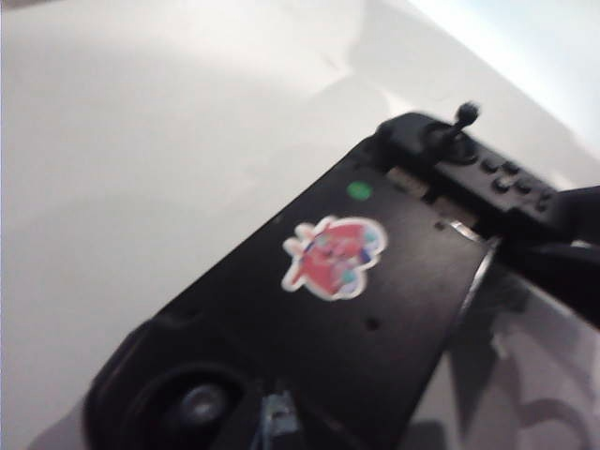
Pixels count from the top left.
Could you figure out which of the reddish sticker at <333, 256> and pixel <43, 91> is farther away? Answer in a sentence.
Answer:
Pixel <43, 91> sits farther back.
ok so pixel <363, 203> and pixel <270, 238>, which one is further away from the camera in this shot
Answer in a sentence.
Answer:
It's pixel <363, 203>.
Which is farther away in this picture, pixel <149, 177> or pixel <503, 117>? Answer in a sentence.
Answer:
My answer is pixel <503, 117>.
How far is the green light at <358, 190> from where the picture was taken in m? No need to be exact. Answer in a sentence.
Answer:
The green light at <358, 190> sits about 0.19 meters away.
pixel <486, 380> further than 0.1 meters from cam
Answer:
yes
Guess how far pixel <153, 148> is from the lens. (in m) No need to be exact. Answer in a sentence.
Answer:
It's about 0.19 meters away.
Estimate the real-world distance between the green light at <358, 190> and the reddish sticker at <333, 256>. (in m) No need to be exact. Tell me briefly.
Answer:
Looks like 0.04 meters.
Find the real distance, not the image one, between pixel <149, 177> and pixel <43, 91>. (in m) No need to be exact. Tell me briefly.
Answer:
About 0.06 meters.
